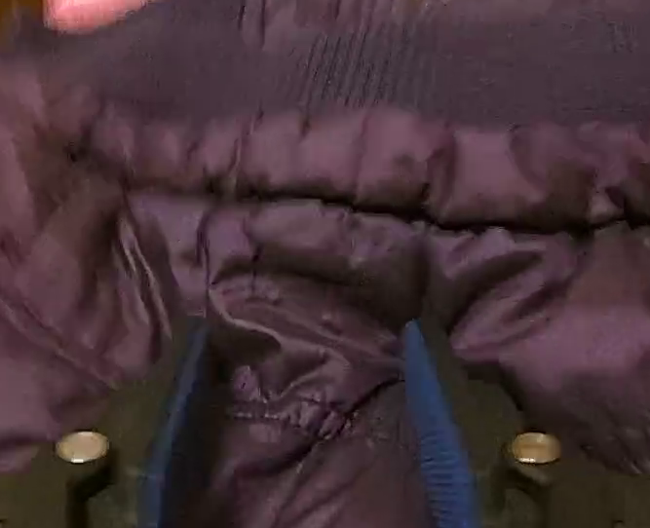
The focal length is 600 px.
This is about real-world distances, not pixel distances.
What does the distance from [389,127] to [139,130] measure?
7.6 cm

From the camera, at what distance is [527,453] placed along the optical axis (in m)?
0.08

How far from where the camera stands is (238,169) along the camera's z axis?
0.15m

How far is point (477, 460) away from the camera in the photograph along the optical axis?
0.08m

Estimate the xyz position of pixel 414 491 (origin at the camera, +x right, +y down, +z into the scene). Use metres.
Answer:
(0.017, 0.043, 0.105)

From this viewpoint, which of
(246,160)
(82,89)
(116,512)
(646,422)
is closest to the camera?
(116,512)

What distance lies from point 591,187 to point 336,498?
0.08 m

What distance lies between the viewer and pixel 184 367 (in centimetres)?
9.7

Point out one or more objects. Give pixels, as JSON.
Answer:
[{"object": "ribbed hem", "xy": [491, 52]}]

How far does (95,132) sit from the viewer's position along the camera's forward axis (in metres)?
0.17

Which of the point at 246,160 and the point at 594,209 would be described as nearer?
the point at 594,209

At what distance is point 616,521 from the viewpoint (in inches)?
2.66

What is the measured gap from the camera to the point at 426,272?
0.13 m

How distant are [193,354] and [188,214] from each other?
5.9cm

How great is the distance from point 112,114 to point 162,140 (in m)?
0.02

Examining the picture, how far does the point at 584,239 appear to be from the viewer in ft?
0.41

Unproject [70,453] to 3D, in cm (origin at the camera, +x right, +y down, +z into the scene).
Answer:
(-3.5, 2.7, 7.5)

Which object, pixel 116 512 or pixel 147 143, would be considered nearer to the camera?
pixel 116 512
